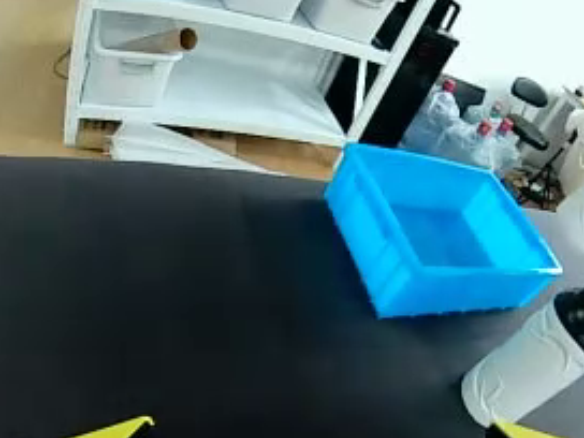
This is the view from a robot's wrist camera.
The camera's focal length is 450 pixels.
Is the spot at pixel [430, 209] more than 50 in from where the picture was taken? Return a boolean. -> False
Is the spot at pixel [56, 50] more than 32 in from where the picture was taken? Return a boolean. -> True
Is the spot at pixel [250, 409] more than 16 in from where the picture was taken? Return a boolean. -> False
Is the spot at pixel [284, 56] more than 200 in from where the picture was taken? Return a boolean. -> False
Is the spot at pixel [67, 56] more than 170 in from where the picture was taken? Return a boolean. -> False
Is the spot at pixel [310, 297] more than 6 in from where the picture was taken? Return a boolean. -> True
